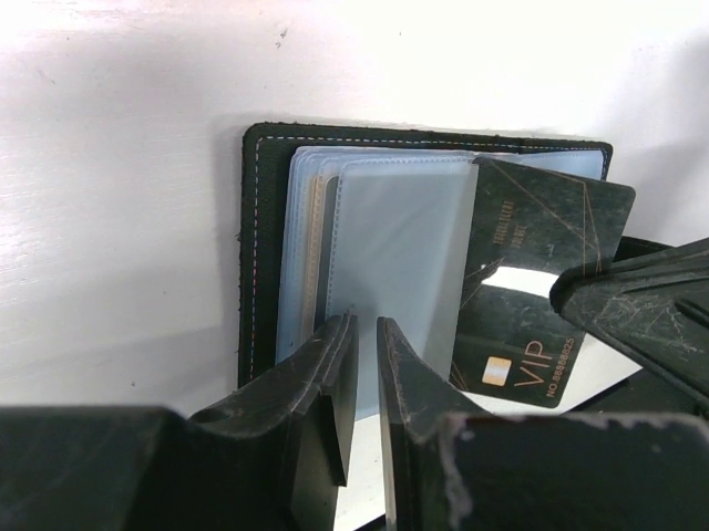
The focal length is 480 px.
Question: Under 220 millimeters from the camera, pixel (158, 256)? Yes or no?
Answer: Yes.

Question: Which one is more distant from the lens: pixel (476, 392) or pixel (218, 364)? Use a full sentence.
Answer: Of pixel (476, 392) and pixel (218, 364), the one farther from the camera is pixel (476, 392).

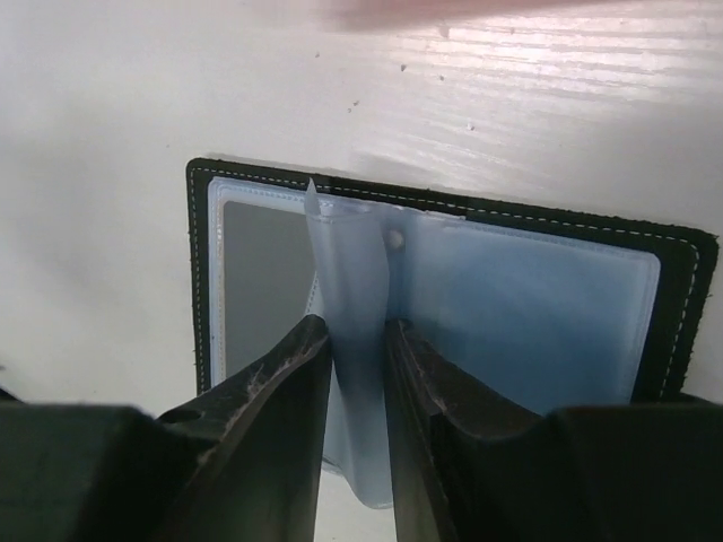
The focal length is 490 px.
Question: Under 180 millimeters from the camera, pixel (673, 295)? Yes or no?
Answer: Yes.

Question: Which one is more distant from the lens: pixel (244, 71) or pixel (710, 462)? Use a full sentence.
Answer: Of pixel (244, 71) and pixel (710, 462), the one farther from the camera is pixel (244, 71).

